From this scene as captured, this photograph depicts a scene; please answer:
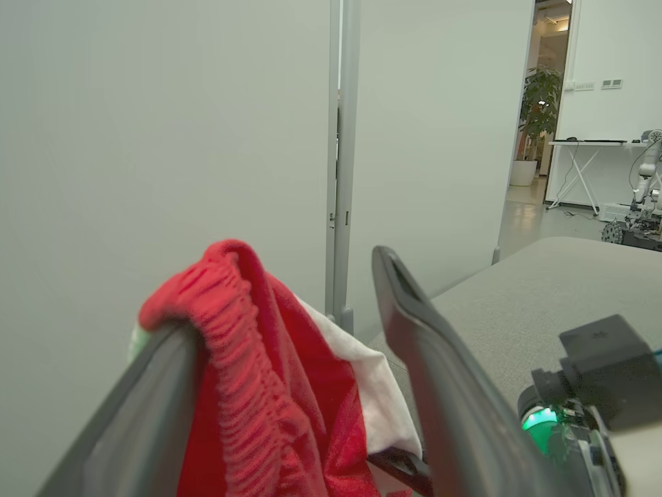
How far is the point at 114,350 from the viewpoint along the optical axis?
1.655 feet

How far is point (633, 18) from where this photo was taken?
2899 millimetres

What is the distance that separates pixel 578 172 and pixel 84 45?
4.207 metres

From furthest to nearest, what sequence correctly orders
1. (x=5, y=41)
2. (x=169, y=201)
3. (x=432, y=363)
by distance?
(x=169, y=201) → (x=5, y=41) → (x=432, y=363)

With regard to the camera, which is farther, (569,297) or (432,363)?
(569,297)

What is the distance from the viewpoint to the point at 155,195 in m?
0.497

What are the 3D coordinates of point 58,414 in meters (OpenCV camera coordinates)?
(-0.412, 0.254, 0.465)

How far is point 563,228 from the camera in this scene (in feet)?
10.044

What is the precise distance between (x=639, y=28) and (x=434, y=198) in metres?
3.390

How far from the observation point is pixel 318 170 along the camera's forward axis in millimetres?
726

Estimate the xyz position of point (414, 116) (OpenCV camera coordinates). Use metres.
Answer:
(0.220, -0.352, 0.909)

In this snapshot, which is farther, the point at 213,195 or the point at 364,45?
the point at 364,45

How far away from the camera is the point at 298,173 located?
2.263 feet

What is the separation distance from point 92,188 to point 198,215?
0.165 metres

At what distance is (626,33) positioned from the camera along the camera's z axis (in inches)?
116.68

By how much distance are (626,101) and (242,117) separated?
3886 millimetres

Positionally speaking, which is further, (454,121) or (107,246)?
(454,121)

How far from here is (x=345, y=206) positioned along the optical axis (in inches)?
31.95

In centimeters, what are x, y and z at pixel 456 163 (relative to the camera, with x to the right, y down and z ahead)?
(39.9, -27.2, 111.5)

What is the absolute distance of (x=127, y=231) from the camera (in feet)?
1.571

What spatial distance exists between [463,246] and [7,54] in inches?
51.78

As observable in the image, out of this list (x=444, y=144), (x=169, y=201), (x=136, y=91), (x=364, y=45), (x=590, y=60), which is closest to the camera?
(x=136, y=91)

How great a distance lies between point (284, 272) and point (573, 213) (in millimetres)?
3844
